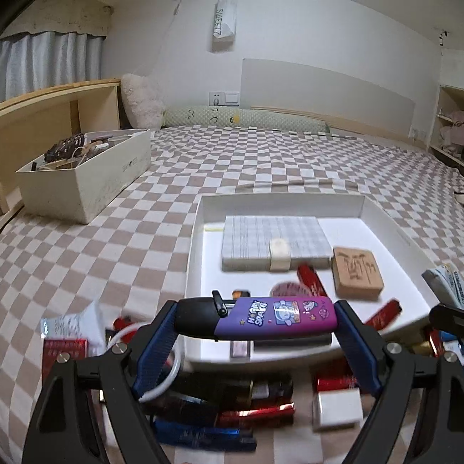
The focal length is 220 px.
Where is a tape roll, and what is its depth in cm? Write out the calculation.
Position in the image: (287, 288)
Opposite edges: (271, 289), (309, 288)
Span in the image = sqrt((309 - 271)^2 + (289 - 288)^2) = 38 px
Real span ≈ 4.0 cm
Distance from the camera = focal length * real span / span in the image = 220 * 4.0 / 38 = 23.2 cm
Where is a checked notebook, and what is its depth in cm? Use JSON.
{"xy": [275, 241], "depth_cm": 29.3}
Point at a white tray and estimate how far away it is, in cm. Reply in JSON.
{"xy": [192, 257], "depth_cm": 24.0}
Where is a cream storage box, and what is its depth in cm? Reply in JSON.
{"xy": [85, 171], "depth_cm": 29.0}
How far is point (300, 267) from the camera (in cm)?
27.4
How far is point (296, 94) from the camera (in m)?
1.020
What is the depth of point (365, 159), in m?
0.772
